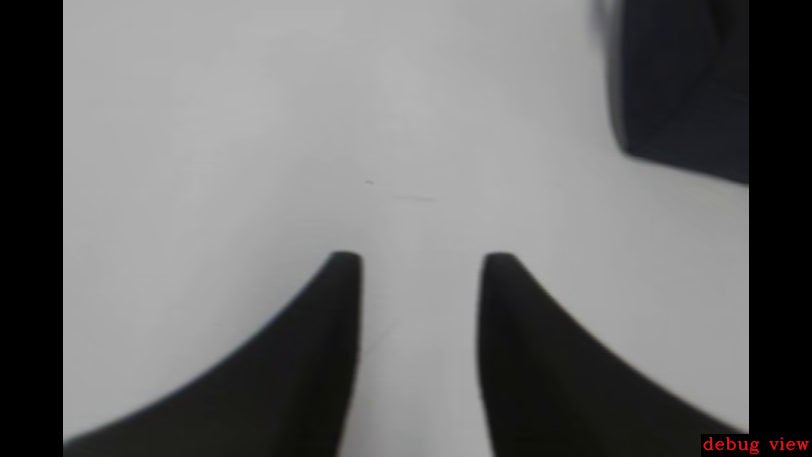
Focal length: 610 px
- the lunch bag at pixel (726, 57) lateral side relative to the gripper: Right.
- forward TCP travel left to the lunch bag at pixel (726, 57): 272 mm.
